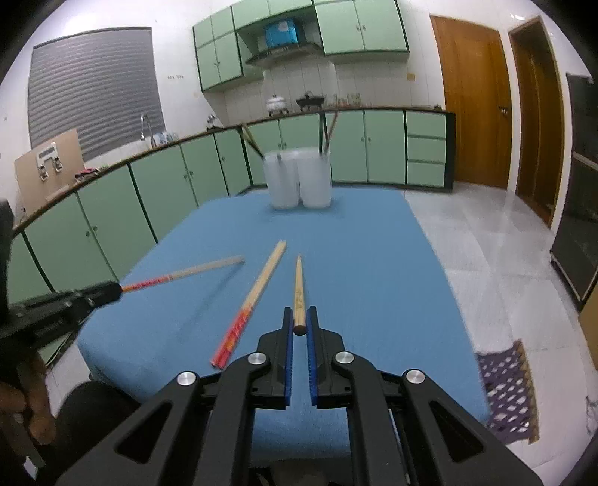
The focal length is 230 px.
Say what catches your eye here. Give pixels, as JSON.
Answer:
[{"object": "patterned mat", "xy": [505, 389]}, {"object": "plain wooden chopstick", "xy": [298, 288]}]

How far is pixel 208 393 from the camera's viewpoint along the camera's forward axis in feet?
0.212

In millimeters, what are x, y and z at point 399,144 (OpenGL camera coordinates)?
(884, 969, -1712)

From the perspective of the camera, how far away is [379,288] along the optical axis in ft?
0.893

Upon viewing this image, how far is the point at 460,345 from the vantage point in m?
0.180

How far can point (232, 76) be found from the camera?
1.898m

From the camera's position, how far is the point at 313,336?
0.308 ft

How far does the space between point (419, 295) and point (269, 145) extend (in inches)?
90.96

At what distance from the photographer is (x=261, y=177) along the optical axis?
2443 mm

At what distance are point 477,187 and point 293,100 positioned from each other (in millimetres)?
2330

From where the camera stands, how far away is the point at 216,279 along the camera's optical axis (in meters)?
0.336

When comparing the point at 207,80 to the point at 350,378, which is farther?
the point at 207,80

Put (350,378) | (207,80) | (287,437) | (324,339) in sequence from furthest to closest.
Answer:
(207,80)
(287,437)
(324,339)
(350,378)

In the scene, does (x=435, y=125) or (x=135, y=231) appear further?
(x=435, y=125)

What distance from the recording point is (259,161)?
91.39 inches

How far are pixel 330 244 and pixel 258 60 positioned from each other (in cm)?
245.4

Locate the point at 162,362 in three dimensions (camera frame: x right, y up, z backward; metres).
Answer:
(-0.160, -0.127, -0.212)

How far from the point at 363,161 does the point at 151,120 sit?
83.86 inches
